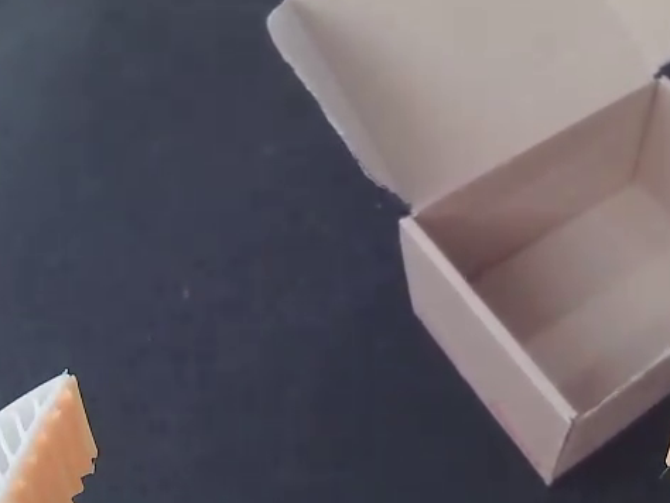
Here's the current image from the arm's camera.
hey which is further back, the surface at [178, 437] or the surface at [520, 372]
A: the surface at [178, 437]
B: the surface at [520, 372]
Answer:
A
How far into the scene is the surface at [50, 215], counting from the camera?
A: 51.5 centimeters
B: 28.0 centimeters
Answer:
A
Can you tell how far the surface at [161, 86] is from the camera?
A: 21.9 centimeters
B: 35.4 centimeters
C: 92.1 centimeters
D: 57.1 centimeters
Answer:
D
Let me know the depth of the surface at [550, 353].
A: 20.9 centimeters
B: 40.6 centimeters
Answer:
B
